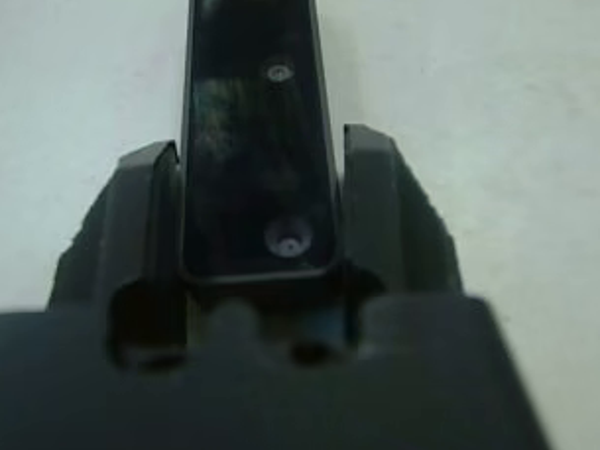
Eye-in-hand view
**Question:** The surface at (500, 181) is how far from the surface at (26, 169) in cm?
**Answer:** I get 10 centimeters.

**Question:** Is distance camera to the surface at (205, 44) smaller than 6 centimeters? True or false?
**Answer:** False.

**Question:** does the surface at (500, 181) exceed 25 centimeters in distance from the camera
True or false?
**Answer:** False.

